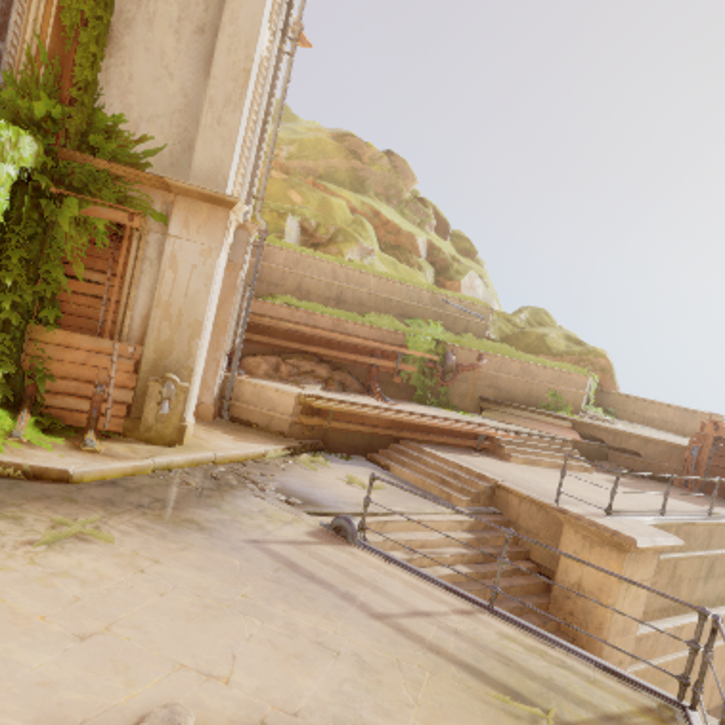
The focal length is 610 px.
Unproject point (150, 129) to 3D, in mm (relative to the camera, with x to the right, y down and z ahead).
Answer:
(-3657, -4006, 10357)

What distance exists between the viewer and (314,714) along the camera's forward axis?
462 centimetres

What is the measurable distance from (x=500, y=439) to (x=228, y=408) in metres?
7.06

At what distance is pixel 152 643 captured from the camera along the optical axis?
499 cm

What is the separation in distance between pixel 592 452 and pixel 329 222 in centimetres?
1186

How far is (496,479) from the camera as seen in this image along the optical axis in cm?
1272

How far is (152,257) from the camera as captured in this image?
1047 cm

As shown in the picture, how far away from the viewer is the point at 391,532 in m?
10.4

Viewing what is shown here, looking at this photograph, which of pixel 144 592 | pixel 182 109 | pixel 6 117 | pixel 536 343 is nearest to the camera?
pixel 144 592

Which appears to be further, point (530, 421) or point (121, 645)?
point (530, 421)

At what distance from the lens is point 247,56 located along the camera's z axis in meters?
10.7

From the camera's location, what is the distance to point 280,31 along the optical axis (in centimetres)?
1311

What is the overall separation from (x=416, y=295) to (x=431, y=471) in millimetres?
7776

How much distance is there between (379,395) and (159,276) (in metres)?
7.73

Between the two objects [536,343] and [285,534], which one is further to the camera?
[536,343]

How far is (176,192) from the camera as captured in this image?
10360 millimetres

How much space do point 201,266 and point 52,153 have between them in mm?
2901

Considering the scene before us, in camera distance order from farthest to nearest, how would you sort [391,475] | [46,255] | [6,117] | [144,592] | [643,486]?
[643,486], [391,475], [46,255], [6,117], [144,592]

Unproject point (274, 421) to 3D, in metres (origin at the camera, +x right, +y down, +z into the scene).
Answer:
(-2.04, 1.36, 13.94)

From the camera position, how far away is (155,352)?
10.6 metres

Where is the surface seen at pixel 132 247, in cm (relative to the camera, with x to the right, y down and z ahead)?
(-400, -199, 1046)

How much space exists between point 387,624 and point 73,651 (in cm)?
308
